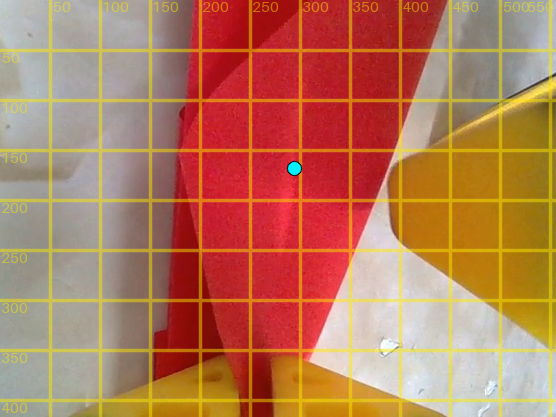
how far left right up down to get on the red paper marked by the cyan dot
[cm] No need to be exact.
right 1 cm and up 4 cm
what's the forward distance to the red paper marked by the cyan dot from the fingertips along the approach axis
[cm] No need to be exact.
2 cm
